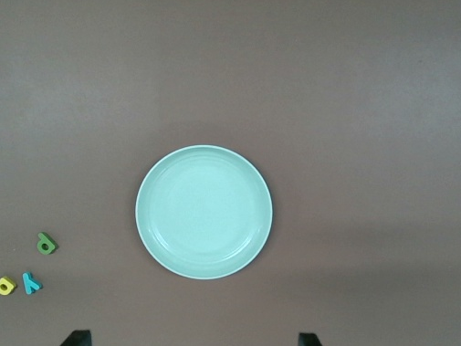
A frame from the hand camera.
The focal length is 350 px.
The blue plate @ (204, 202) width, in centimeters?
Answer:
I'd estimate 19.6 centimeters.
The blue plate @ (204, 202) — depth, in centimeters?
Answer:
52.6 centimeters.
